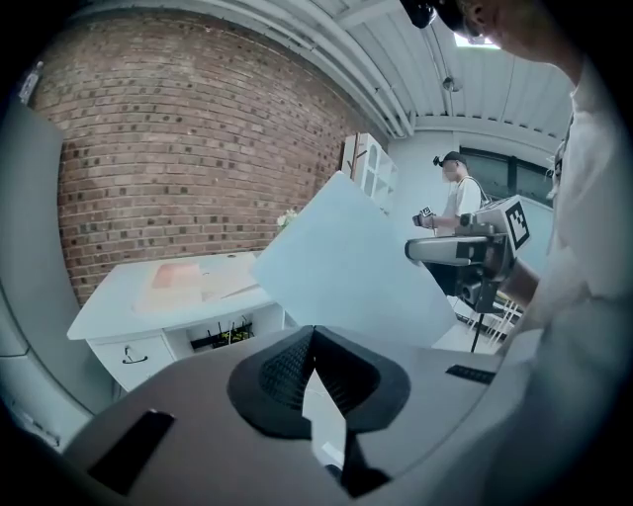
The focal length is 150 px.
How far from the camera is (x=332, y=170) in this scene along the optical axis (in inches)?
56.62

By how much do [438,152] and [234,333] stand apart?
334.6cm

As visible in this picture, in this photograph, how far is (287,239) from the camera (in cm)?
17.5

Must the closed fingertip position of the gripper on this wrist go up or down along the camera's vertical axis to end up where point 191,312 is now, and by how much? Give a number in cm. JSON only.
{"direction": "down", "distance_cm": 14.9}

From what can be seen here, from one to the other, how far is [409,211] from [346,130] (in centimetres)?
142.0

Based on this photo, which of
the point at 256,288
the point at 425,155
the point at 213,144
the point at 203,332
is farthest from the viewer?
the point at 425,155

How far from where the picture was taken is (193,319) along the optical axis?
385 millimetres

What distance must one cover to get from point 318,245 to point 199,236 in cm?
97.0

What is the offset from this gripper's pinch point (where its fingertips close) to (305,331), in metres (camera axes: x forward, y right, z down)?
(-0.013, -0.014, 0.002)

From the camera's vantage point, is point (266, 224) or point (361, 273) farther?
point (266, 224)

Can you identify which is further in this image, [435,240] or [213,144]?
[213,144]

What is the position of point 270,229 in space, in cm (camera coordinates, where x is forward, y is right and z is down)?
(116.2, -34.4, -18.0)

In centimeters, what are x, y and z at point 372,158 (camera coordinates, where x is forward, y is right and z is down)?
(135.7, 61.6, -98.3)

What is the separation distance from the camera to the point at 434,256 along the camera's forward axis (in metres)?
0.154

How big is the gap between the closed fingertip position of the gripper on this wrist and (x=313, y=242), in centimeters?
9.3

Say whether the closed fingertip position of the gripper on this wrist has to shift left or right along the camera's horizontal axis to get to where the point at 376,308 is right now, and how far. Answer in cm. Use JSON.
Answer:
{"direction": "right", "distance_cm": 7.1}

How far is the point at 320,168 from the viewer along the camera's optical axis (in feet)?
4.356

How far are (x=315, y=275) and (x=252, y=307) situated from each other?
0.482 metres

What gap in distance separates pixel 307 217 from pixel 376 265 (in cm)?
10.2

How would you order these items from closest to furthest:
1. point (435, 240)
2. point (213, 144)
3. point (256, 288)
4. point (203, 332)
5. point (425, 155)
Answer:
1. point (435, 240)
2. point (256, 288)
3. point (213, 144)
4. point (203, 332)
5. point (425, 155)

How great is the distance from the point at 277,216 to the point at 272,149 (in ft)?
1.709

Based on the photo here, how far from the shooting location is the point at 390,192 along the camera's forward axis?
6.120ft

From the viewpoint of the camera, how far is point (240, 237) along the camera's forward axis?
1010 millimetres

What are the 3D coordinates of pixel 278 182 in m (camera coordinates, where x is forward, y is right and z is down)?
(1.084, -0.273, -0.544)

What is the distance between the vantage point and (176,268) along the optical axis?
0.572m

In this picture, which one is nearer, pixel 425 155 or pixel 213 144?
pixel 213 144

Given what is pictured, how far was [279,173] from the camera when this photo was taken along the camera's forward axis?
106.5 cm
